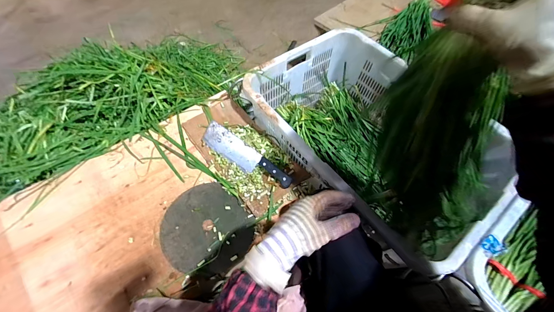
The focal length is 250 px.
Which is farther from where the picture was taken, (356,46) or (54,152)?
(356,46)

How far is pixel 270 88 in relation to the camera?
77.2 cm

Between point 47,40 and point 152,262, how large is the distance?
1.294 m

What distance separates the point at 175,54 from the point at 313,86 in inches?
24.90

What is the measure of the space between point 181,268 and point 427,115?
0.541m

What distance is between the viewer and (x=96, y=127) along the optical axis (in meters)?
0.724

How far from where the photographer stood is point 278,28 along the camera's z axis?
1.313 meters

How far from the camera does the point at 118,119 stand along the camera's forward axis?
0.751 metres

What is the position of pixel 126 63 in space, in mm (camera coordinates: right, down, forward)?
(-464, -285, 761)

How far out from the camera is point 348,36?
31.37 inches

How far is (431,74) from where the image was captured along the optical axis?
321 millimetres

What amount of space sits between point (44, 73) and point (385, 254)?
110.5 centimetres

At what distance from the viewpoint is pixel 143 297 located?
49.1 centimetres

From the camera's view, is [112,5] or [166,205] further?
[112,5]

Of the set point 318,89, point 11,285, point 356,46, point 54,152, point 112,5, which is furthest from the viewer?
point 112,5

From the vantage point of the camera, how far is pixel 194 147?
0.668 meters

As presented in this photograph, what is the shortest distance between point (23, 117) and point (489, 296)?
41.87 inches

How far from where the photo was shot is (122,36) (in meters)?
1.211

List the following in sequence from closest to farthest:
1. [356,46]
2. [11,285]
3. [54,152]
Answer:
[11,285], [54,152], [356,46]

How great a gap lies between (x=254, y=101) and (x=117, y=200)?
16.21 inches

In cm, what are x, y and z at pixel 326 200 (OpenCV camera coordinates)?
(7.2, 6.4, 35.9)

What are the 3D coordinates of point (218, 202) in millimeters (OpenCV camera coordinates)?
(-140, 113, 596)

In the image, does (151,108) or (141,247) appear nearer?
(141,247)
